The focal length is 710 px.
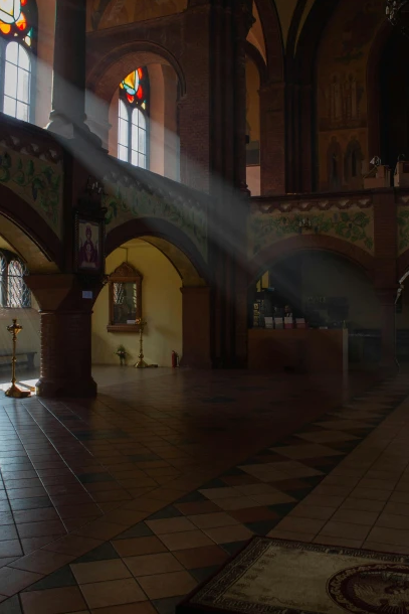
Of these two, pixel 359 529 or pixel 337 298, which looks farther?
pixel 337 298

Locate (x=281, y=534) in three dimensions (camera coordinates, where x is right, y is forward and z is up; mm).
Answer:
(467, 4337, -1373)

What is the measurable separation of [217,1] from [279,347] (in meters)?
7.87

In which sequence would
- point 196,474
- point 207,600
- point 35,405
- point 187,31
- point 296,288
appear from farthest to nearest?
1. point 296,288
2. point 187,31
3. point 35,405
4. point 196,474
5. point 207,600

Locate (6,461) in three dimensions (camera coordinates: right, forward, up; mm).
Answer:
(-1781, 6442, -1386)

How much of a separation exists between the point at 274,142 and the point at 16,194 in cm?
1219

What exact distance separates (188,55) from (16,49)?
151 inches

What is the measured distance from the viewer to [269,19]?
19.9 metres

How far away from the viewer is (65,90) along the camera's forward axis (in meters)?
11.1

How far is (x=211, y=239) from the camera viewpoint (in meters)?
16.3

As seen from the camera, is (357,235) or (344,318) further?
(344,318)

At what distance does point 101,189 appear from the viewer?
468 inches

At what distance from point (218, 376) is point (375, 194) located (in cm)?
557

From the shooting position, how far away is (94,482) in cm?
564

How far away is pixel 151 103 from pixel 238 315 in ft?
26.8

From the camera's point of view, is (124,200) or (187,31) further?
(187,31)

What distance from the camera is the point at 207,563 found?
3.88 m

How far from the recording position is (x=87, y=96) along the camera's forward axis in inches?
707

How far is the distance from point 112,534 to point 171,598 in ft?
3.33

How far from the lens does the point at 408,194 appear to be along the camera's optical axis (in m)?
15.7

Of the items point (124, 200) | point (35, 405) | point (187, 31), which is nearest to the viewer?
point (35, 405)

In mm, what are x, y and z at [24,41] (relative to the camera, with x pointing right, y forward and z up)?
(-4075, 15905, 5998)

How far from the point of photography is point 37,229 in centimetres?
1038
